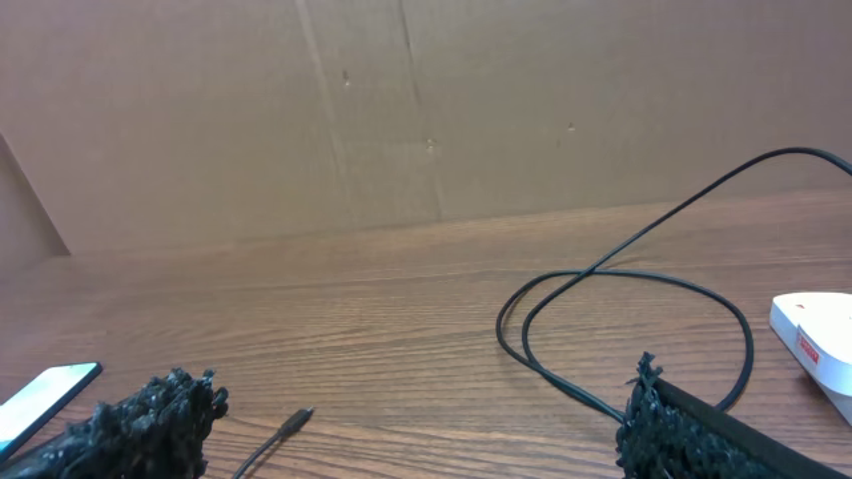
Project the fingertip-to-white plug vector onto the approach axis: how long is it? About 184 millimetres along the axis.
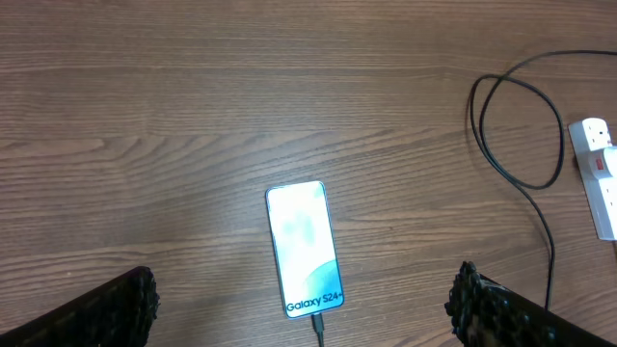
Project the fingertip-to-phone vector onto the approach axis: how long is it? About 250 millimetres along the axis.
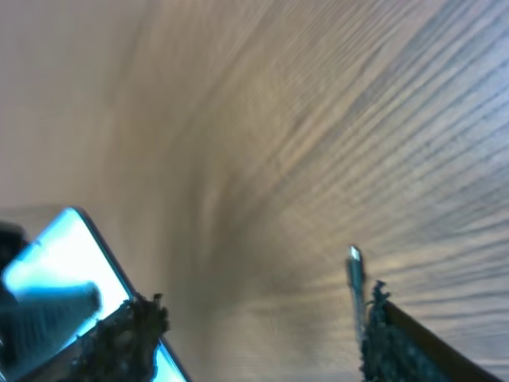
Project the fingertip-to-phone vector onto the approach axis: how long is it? About 111 millimetres along the axis.
